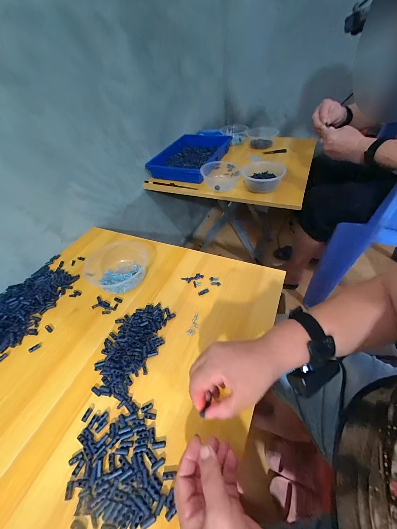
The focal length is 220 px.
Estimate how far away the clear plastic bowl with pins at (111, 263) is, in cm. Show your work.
Edges: (82, 268), (147, 268)
Actual span ~ 15.1 cm
Apparent span = 147 - 82 = 65 px
Depth = focal length * actual span / apparent span = 220 * 15.1 / 65 = 51.1 cm
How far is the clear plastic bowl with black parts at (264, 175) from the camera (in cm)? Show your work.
Edges: (242, 173), (285, 173)
Actual span ~ 14.0 cm
Apparent span = 285 - 242 = 43 px
Depth = focal length * actual span / apparent span = 220 * 14.0 / 43 = 71.6 cm
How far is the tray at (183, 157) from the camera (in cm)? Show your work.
Edges: (163, 179), (223, 134)
Actual span ~ 29.1 cm
Apparent span = sqrt((223 - 163)**2 + (179 - 134)**2) = 75 px
Depth = focal length * actual span / apparent span = 220 * 29.1 / 75 = 85.4 cm
